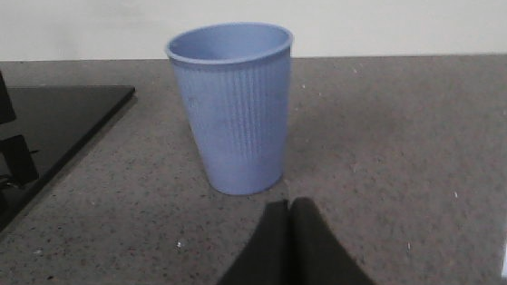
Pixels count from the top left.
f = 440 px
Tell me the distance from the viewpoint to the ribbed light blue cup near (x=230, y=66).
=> approximately 250 mm
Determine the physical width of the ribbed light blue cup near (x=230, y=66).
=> approximately 64 mm
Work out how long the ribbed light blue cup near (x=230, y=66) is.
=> approximately 120 mm
